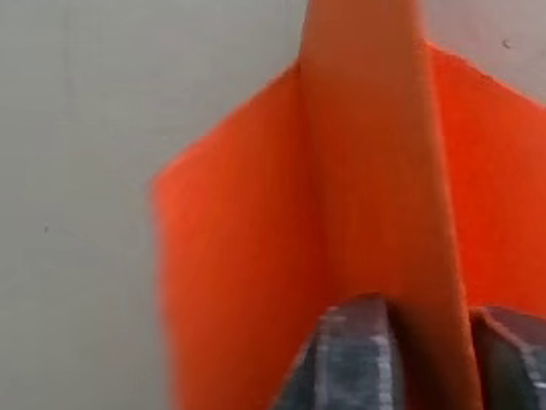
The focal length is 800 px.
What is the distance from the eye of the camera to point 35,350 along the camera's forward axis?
137 millimetres

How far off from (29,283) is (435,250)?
3.22 inches

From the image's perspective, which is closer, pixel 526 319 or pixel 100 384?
pixel 526 319

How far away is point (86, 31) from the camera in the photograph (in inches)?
6.39

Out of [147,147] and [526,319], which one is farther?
[147,147]

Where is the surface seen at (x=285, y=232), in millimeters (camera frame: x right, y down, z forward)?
(2, 4, 127)

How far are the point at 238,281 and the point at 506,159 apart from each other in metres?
0.046

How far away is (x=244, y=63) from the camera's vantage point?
0.495 ft

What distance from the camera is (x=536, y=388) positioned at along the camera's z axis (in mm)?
71

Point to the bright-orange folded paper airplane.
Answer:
(400,214)

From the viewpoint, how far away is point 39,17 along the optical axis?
0.545 ft

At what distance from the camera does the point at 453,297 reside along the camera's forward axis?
0.083 metres

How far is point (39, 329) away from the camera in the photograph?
13.9 cm

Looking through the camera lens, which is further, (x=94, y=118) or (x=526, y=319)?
(x=94, y=118)

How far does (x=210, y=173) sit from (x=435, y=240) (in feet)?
0.199

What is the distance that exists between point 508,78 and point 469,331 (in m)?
0.069

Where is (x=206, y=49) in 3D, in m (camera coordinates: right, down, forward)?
(-0.012, -0.029, 0.154)

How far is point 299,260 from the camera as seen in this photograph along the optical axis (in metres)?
0.124
